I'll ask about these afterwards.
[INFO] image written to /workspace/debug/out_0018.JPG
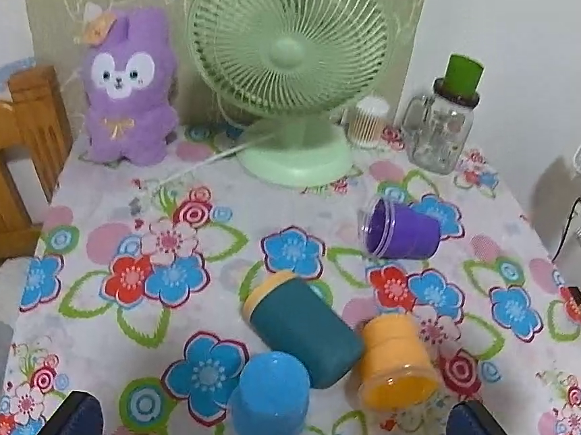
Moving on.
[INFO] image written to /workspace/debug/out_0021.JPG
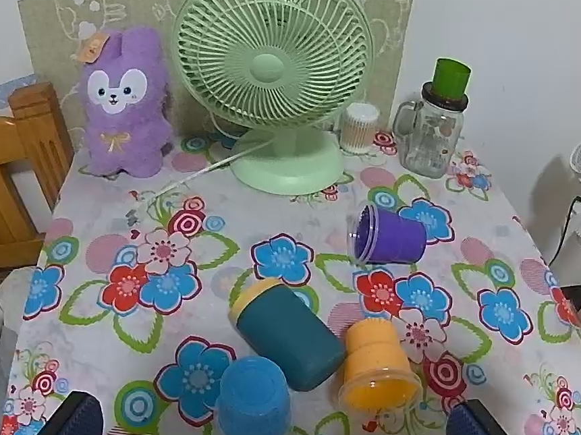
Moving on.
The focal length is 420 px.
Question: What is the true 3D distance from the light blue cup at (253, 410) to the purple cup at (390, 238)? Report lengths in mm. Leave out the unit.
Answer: 260

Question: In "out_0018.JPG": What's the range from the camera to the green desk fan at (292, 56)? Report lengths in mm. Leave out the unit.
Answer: 370

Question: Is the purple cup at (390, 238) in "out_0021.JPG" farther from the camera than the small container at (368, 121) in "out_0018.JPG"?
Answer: no

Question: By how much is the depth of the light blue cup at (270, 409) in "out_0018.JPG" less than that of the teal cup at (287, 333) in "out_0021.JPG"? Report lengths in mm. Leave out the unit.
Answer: 93

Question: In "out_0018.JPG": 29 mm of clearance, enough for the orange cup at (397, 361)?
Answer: no

